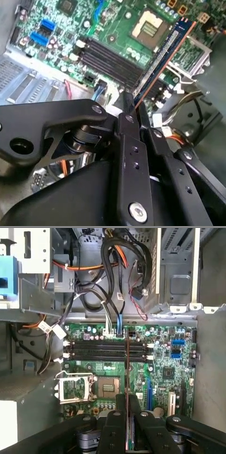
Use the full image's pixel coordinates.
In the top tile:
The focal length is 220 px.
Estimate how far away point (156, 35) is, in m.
0.31
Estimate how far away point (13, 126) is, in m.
0.07
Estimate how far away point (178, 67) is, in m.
0.32
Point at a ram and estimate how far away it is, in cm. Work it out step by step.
Pixel: (165, 59)
Edges: (133, 97), (188, 20)
Apparent size = sqrt((188 - 133)**2 + (97 - 20)**2) = 95 px
Physical size ~ 5.8 cm
Depth = focal length * physical size / apparent size = 220 * 5.8 / 95 = 13.4 cm
